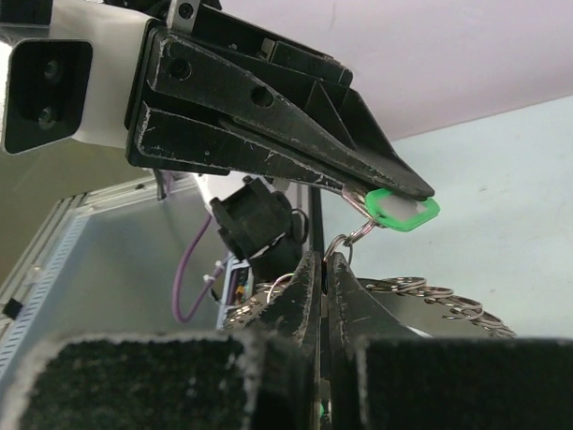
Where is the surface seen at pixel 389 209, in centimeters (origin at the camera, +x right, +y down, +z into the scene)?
(4.1, -0.2, 15.7)

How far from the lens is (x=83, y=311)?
0.666 m

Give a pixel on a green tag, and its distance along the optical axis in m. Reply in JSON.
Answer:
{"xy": [403, 213], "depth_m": 0.158}

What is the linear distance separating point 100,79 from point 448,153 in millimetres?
576

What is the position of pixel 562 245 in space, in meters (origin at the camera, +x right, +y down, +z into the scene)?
(0.330, 0.037, 0.450)

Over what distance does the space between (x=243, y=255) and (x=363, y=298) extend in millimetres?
385

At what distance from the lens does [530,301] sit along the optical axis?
1.374ft

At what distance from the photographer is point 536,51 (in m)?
0.650

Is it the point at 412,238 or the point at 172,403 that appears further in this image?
the point at 412,238

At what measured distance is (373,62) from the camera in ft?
2.243

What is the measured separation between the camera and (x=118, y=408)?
3.2 centimetres

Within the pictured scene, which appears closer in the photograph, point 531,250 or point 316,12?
point 531,250

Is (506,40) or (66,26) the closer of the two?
(66,26)

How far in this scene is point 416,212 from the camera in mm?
160

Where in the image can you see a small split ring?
(357, 232)

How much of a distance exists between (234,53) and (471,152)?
0.550 meters

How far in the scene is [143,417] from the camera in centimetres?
3.2

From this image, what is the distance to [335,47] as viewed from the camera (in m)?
0.672

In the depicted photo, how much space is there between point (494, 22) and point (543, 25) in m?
0.084
